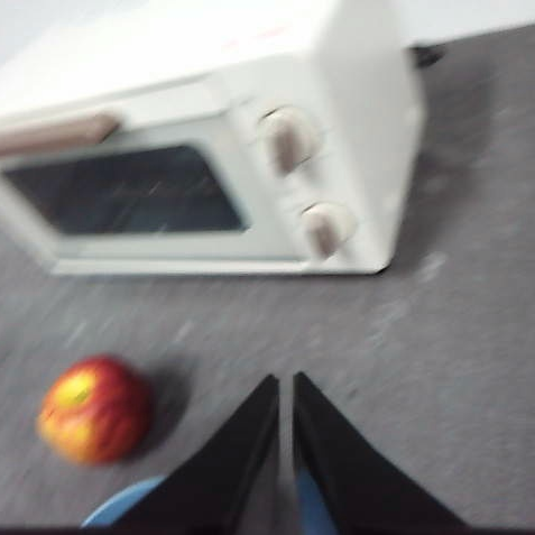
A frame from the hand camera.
### What's the left/right, up/down, in/out move that gets the jaws onto the apple seen at (94, 409)?
left by 12.6 cm, down by 13.8 cm, forward by 17.7 cm

